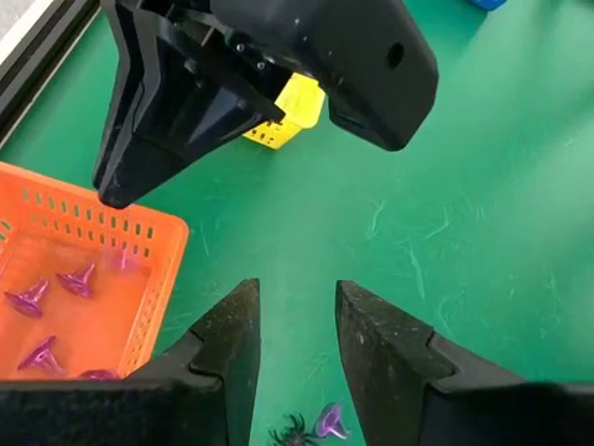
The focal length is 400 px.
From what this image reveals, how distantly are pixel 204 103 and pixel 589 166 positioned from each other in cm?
46.6

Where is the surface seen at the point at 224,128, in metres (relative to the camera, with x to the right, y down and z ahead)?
(-0.029, -0.037, 0.157)

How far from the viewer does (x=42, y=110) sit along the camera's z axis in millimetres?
268

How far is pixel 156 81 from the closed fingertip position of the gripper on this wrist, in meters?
0.089

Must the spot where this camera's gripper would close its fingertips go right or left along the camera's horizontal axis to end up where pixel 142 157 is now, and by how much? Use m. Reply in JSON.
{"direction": "left", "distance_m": 0.061}

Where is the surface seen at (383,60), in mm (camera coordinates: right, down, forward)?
(20, -38, 96)

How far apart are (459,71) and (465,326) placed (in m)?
0.274

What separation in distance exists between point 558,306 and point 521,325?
4.9cm

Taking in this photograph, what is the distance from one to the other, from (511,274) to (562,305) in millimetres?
55

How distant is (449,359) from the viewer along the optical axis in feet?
0.216

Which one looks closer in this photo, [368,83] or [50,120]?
[368,83]

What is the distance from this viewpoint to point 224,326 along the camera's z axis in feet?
0.245

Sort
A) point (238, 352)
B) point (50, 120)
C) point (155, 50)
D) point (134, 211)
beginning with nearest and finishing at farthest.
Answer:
point (238, 352)
point (155, 50)
point (134, 211)
point (50, 120)

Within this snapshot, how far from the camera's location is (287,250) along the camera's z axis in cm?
29.5

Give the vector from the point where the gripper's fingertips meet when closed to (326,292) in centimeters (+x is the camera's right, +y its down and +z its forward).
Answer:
(2.0, 3.1, 18.4)

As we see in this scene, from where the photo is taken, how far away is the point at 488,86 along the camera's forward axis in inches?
17.77

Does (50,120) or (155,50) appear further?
(50,120)

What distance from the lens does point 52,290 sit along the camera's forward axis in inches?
8.88

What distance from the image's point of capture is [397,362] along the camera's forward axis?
0.070 m

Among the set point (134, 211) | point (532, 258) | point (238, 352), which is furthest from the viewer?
point (532, 258)

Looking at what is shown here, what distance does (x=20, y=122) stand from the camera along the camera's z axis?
0.259m

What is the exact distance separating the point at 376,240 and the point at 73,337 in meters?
0.226

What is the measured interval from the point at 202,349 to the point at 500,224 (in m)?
0.374

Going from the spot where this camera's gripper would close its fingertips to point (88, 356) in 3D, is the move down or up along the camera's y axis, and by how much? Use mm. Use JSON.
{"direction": "down", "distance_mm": 57}

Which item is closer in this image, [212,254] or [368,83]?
[368,83]

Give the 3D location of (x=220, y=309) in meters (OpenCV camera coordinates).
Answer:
(-0.016, 0.018, 0.083)

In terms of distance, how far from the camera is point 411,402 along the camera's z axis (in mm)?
65
